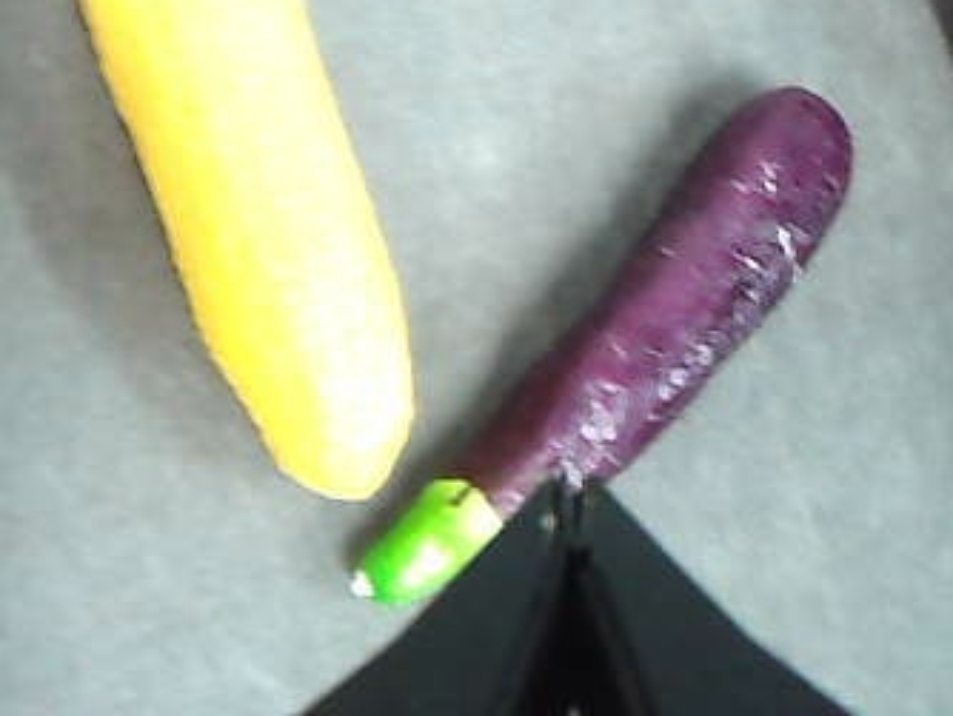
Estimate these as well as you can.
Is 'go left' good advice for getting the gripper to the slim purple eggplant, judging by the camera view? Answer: no
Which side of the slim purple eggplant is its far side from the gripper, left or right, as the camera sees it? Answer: right
